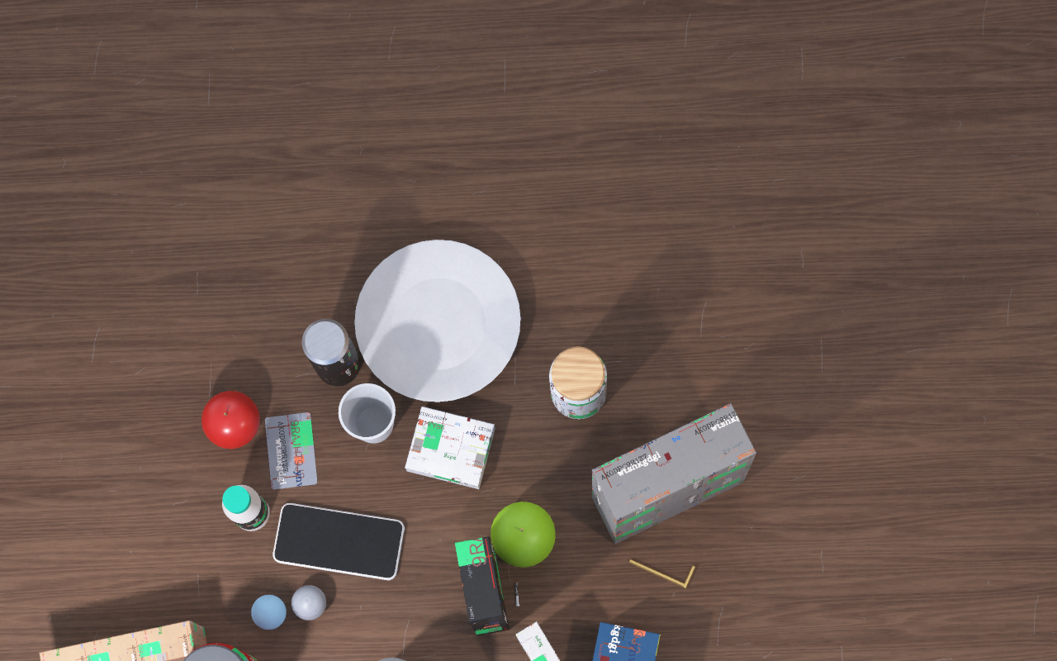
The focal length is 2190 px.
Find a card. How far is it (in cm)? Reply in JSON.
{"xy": [291, 450], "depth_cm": 257.0}
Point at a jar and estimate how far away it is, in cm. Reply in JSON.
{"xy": [578, 382], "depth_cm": 245.6}
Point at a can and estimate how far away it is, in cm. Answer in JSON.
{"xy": [331, 352], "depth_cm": 245.7}
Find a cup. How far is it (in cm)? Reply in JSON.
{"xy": [367, 412], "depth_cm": 257.3}
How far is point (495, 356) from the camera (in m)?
2.572
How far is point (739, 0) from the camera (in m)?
2.675
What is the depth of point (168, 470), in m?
2.570
